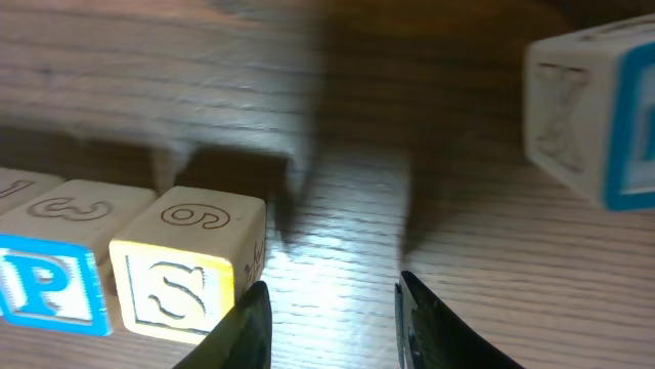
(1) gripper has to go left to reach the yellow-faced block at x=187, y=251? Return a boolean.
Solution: true
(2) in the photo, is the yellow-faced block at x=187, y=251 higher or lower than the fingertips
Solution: higher
